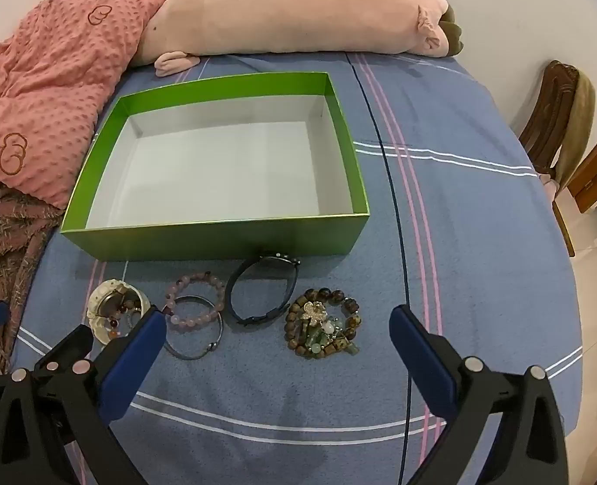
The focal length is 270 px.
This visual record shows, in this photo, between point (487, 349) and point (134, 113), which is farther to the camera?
point (134, 113)

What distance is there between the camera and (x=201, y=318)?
212 mm

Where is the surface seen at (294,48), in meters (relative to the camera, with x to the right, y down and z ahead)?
(0.000, -0.354, 0.396)

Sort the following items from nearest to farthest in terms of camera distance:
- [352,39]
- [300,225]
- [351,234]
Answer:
1. [300,225]
2. [351,234]
3. [352,39]

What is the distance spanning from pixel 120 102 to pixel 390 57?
20.32 inches

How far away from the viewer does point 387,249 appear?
0.261 m

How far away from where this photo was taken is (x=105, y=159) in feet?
0.791

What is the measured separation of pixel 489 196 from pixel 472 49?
684 millimetres

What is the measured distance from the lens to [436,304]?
237mm

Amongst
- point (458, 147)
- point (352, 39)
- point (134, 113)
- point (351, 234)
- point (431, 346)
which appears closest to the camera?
point (431, 346)

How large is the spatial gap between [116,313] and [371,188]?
0.304 meters

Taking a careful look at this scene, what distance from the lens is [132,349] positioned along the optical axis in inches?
2.97

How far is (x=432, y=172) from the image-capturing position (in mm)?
307

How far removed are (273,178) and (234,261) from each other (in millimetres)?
102

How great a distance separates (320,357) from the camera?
0.214 m

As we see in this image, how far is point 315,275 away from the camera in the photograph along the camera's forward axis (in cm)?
24.6

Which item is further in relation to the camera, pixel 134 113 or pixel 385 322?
pixel 134 113

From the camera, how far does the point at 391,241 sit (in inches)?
10.41

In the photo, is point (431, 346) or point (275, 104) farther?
point (275, 104)

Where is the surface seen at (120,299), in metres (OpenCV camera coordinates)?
(-0.168, 0.057, 0.211)

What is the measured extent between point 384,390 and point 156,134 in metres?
0.410

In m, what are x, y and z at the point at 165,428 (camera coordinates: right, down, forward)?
(-0.115, 0.169, 0.175)

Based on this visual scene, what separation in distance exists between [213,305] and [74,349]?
0.448 feet
